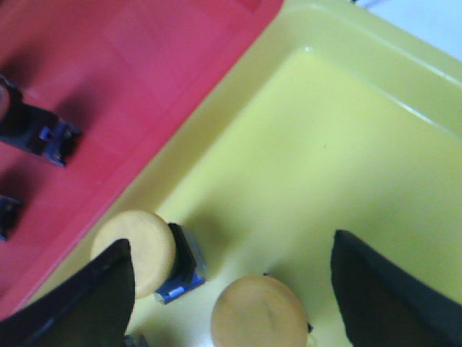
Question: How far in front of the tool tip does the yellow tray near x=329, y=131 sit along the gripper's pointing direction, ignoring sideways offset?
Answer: 5.1 in

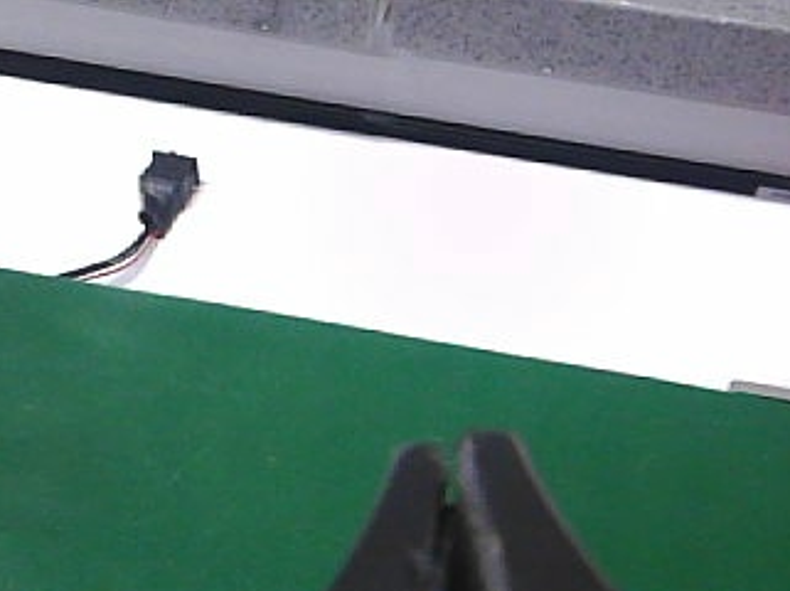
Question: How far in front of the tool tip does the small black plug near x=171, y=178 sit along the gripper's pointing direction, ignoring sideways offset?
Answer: 15.2 in

